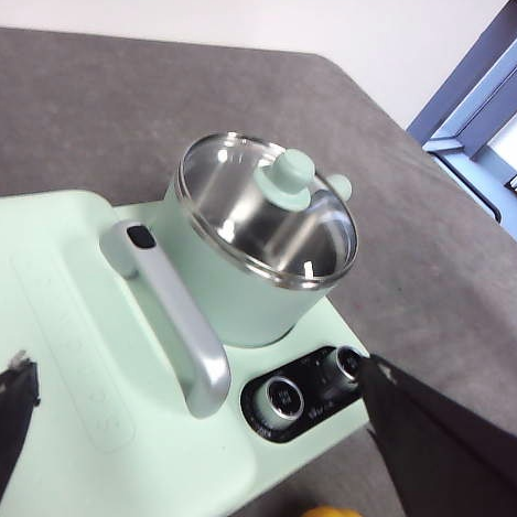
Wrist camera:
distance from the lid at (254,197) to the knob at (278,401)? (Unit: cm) 15.2 cm
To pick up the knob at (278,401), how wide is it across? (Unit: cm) 3.8 cm
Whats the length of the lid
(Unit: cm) 15.5 cm
